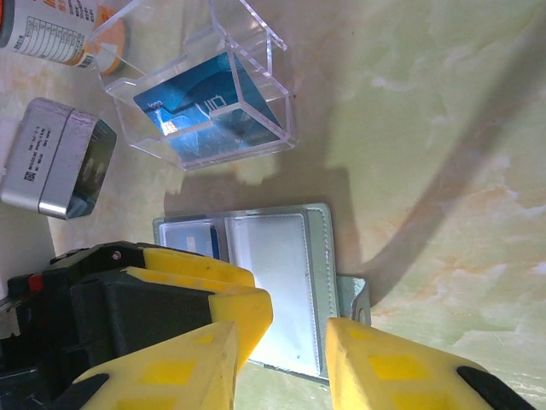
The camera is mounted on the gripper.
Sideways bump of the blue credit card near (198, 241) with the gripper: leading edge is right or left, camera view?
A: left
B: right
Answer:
A
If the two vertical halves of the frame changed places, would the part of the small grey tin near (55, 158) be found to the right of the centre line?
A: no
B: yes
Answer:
B
